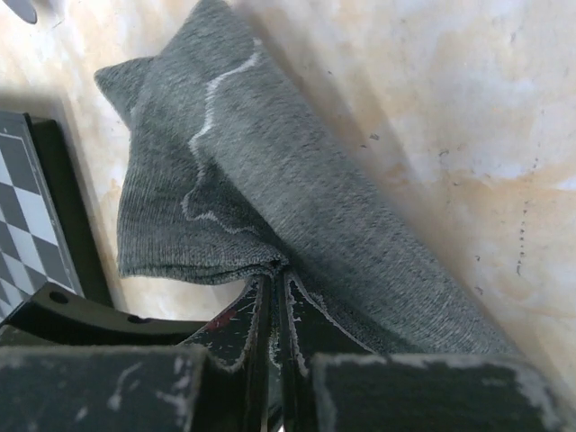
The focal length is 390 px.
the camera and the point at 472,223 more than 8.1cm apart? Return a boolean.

True

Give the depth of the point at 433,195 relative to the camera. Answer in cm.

12.3cm

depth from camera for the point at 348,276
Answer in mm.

133mm

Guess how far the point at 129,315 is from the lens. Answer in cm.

16.4cm

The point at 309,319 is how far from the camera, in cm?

9.1cm

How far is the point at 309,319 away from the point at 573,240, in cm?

7.7cm

